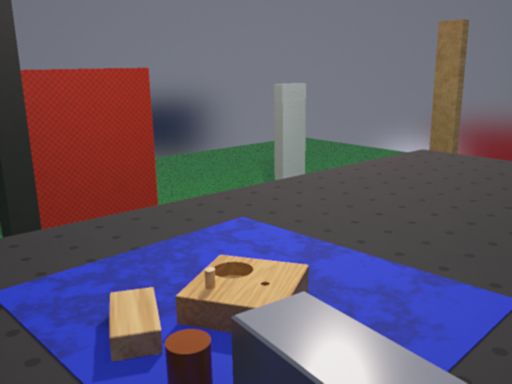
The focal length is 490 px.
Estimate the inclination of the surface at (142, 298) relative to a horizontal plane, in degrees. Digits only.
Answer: 0
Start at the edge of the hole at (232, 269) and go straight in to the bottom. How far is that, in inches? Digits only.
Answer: 0.4
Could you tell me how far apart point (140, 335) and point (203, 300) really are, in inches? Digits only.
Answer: 1.9
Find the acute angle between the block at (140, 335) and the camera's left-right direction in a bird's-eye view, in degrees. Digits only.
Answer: 74
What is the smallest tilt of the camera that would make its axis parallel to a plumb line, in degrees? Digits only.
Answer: 75
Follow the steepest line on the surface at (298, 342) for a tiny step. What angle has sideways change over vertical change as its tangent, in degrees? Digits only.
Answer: 90
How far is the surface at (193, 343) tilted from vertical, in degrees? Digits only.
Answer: 90
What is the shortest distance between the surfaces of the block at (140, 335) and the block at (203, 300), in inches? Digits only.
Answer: 0.5
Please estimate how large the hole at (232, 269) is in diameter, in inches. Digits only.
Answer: 1.2
